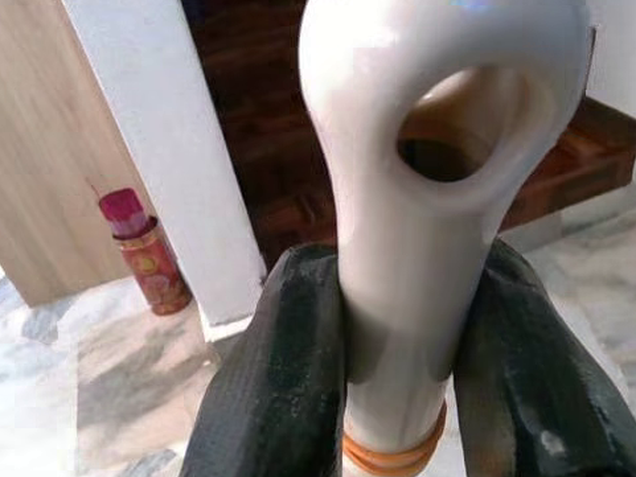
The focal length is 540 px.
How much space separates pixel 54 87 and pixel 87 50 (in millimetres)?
462

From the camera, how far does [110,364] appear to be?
47.87 inches

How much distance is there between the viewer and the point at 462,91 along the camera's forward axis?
64 millimetres

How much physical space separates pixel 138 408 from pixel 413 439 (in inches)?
43.38

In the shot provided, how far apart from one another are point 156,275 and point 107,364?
0.709 ft

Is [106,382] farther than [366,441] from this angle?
Yes

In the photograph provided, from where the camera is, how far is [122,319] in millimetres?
1330

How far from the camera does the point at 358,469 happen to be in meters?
0.11

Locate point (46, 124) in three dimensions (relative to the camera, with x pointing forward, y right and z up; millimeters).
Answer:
(1210, -581, 245)

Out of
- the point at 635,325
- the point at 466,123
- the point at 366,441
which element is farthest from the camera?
the point at 635,325

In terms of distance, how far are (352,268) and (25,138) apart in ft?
4.33

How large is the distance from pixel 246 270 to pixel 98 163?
0.51 metres

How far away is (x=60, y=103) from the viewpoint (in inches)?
46.97

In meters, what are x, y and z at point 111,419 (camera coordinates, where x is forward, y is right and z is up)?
(1.089, -0.400, -0.355)

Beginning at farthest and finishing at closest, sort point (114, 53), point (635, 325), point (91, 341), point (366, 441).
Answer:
1. point (91, 341)
2. point (635, 325)
3. point (114, 53)
4. point (366, 441)

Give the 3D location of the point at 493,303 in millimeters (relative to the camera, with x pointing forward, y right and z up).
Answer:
(70, 23, -9)

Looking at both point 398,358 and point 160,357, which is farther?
point 160,357

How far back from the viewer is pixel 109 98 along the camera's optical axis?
81.1 centimetres

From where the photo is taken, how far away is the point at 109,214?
116.8 centimetres

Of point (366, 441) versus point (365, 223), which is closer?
point (365, 223)

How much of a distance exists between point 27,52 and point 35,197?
335mm

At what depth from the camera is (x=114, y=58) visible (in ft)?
2.57

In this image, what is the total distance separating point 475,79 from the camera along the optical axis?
64mm
